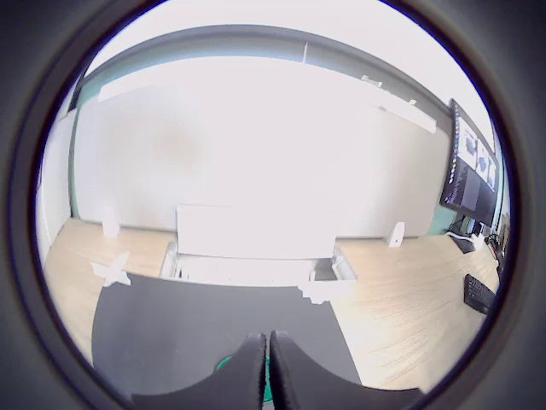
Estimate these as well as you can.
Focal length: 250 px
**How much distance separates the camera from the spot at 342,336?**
The depth is 28.9 centimetres.

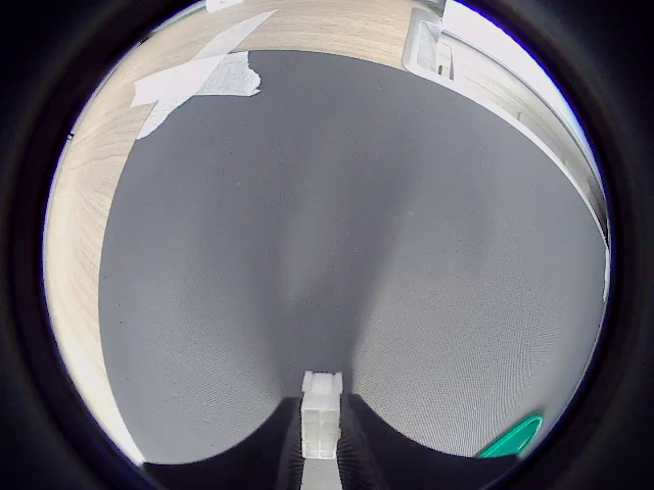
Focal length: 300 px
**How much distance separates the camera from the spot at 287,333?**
The depth is 8.6 centimetres.

